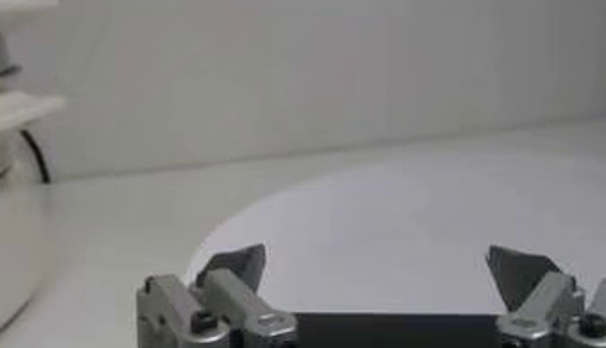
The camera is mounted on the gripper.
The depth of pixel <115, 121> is 25.8 inches.
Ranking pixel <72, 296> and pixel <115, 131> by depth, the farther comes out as pixel <115, 131>.
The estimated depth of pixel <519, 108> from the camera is 25.4 inches.
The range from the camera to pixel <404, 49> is 24.6 inches.
